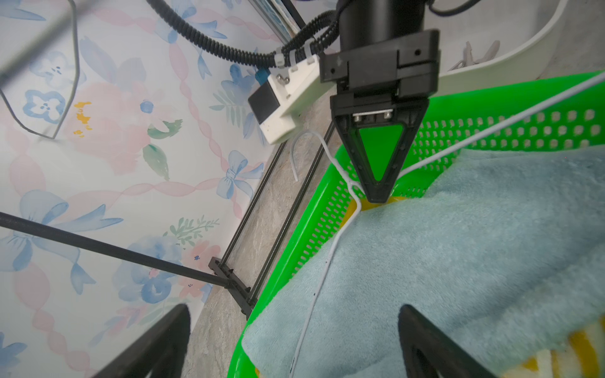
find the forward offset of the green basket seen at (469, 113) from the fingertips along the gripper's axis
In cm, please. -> Roughly 13 cm ahead of the tips.
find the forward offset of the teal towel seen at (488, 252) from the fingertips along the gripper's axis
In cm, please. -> Roughly 5 cm ahead of the tips.
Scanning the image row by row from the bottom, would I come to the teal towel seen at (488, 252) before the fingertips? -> No.
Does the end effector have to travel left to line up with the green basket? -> no
